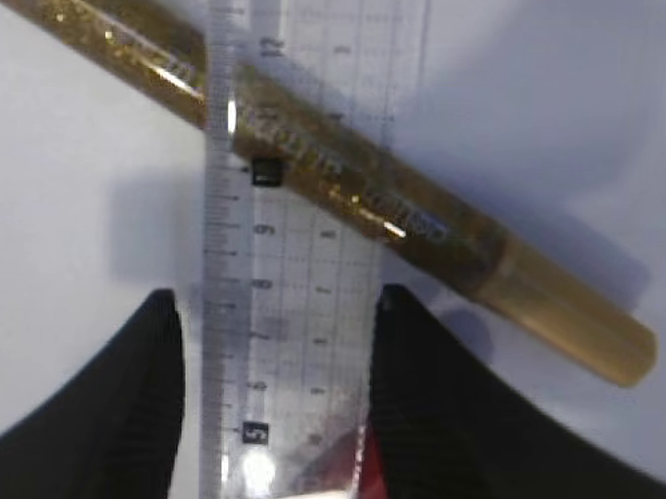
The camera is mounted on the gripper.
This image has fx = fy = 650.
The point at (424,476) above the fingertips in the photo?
no

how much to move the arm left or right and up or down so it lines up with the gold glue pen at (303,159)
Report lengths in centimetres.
right by 0.5, up by 3.0

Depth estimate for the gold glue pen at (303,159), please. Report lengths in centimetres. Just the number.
10.8

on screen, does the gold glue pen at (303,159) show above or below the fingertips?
above

